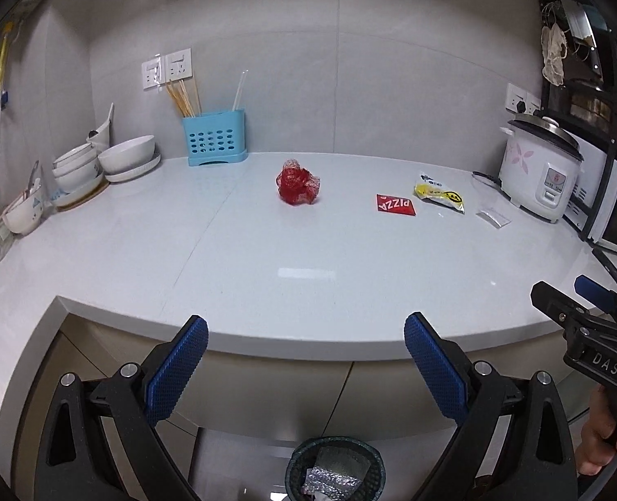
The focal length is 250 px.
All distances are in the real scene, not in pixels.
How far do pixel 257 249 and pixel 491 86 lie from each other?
0.76 m

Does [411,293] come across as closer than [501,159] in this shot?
Yes

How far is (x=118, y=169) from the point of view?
491mm

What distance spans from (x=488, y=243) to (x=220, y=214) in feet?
1.41

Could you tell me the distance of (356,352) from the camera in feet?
0.71

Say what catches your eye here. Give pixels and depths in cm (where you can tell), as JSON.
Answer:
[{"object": "red crumpled net", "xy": [299, 183]}, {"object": "white counter", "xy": [307, 248], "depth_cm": 30.9}]

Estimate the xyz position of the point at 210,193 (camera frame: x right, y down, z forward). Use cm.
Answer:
(-18.3, -10.6, 43.8)

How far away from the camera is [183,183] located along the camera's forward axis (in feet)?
1.59

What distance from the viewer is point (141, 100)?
0.52 m

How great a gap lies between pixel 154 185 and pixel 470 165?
33.82 inches

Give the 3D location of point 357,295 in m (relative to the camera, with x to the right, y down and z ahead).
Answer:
(0.049, 0.045, 0.249)

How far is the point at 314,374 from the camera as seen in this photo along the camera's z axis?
0.29 metres

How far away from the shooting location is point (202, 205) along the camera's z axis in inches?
15.71

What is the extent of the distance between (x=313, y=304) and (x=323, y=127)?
1.681ft

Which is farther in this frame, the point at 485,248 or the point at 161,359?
the point at 485,248

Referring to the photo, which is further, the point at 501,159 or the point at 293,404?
the point at 501,159

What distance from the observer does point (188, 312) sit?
0.735 feet

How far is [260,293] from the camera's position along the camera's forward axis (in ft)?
0.81
